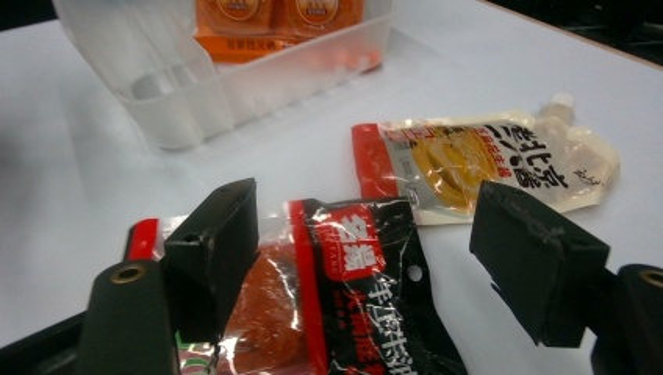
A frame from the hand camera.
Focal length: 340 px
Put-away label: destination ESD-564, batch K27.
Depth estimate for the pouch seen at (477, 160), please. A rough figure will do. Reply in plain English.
208 millimetres.

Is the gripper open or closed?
It is open.

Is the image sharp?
No, the image is somewhat soft and grainy.

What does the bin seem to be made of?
It seems to be made of translucent plastic.

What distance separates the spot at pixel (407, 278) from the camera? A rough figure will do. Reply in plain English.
Maybe 166 millimetres.

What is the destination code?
The destination code is ESD-564.

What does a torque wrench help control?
It helps control how tightly a bolt or nut is turned.

